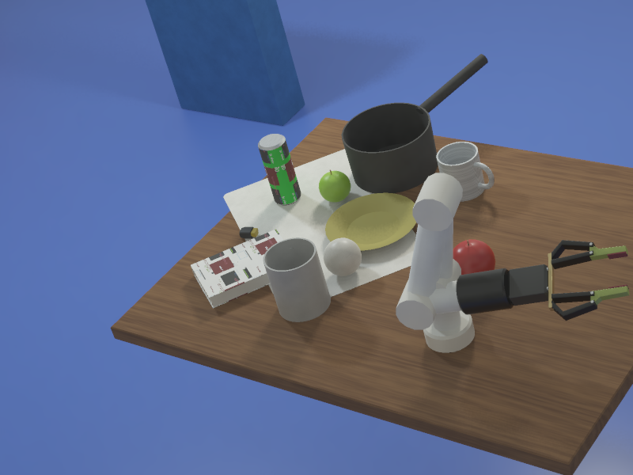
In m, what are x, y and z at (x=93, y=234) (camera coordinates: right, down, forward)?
(-0.620, -0.008, 4.056)

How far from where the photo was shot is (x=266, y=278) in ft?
8.447

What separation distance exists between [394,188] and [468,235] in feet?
0.701

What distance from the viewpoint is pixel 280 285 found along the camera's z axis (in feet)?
7.990

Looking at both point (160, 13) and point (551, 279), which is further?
point (160, 13)

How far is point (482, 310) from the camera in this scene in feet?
7.300

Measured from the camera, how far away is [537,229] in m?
2.527

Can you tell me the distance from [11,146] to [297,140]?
97.6cm

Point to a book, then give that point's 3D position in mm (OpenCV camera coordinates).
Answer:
[235, 270], at (-145, 59, 2596)

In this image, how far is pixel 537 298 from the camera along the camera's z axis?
2.190 meters

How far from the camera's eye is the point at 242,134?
169.62 inches

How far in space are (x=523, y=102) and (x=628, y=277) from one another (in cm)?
177.6

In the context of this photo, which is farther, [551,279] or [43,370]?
[43,370]

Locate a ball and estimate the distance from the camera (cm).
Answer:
(342, 256), 250.5 cm

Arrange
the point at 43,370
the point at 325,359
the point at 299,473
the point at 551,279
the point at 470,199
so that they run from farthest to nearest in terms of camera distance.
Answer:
the point at 43,370 → the point at 299,473 → the point at 470,199 → the point at 325,359 → the point at 551,279

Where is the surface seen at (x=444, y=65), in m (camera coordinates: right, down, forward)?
(0.382, -0.515, 4.357)

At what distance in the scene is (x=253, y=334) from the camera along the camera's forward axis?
8.130ft

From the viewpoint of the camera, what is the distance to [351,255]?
2.509 metres

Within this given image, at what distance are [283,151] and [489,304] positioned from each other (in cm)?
64.7
